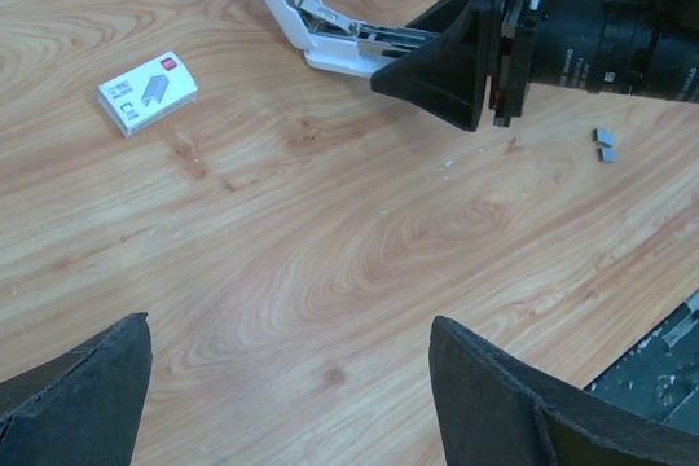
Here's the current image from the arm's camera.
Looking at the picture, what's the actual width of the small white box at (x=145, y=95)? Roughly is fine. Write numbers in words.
three centimetres
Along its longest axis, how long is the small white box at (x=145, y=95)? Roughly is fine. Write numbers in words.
six centimetres
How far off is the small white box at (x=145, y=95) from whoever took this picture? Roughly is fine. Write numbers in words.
thirty-four centimetres
